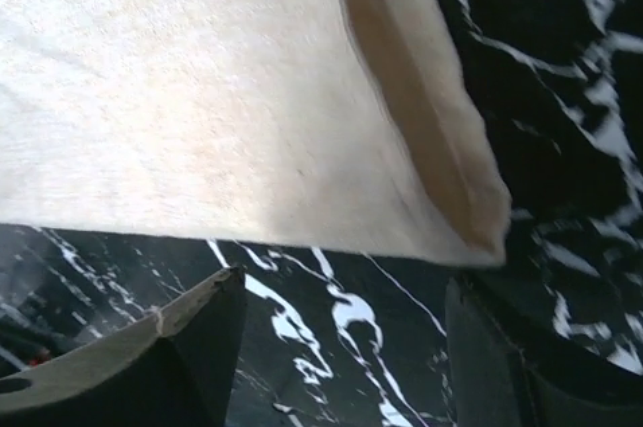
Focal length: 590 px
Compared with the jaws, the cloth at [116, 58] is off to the left.
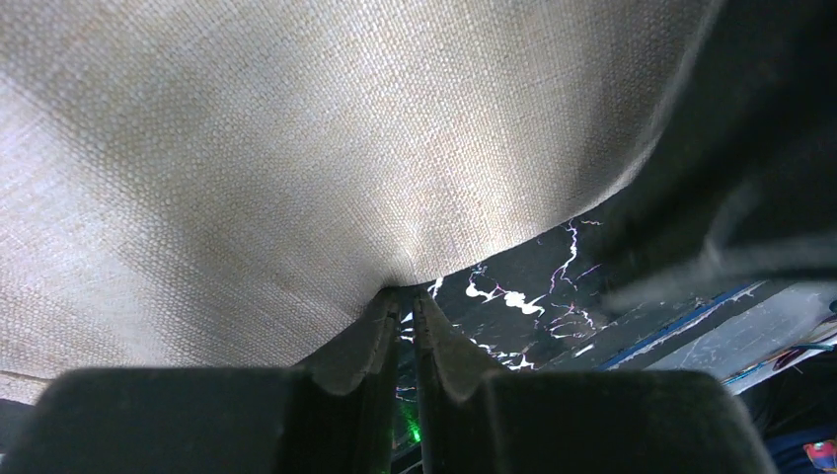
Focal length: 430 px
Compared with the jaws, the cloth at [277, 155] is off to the left.
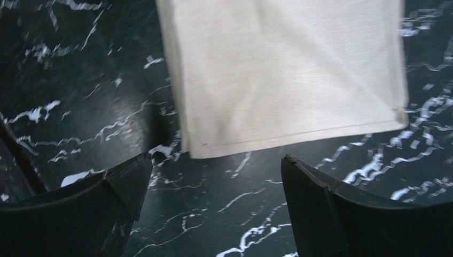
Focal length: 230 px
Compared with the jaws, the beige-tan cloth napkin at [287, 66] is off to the right.
